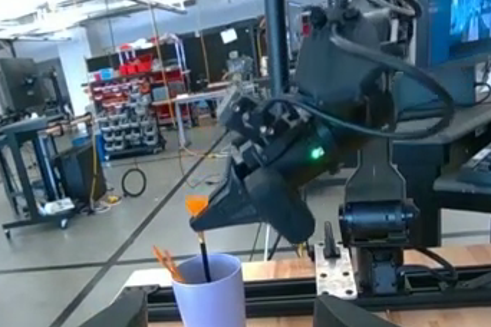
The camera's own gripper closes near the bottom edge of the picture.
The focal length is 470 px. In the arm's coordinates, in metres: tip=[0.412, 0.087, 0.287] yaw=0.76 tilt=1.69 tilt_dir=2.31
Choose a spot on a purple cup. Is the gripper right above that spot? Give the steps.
Purple cup: at (208, 300)
Going straight down, the gripper lands: below the picture
Offset right in the picture ≈ -0.014 m
Offset up in the picture ≈ 0.336 m
Picture right, in the arm's axes = (cos(yaw), sin(yaw)) = (cos(0.76), sin(0.76)) = (0.725, 0.689)
Picture up, in the arm's axes = (-sin(yaw), cos(yaw)) = (-0.689, 0.725)
Move = offset right · picture right + offset up · picture up = -0.014 · (0.725, 0.689) + 0.336 · (-0.689, 0.725) = (-0.242, 0.234) m
New position = tip + move = (0.412, 0.087) + (-0.242, 0.234) = (0.170, 0.321) m
Length of the move = √((-0.242)² + 0.234²) = 0.337 m
Lined up (within 0.02 m)? 0.337 ≥ 0.02, so no
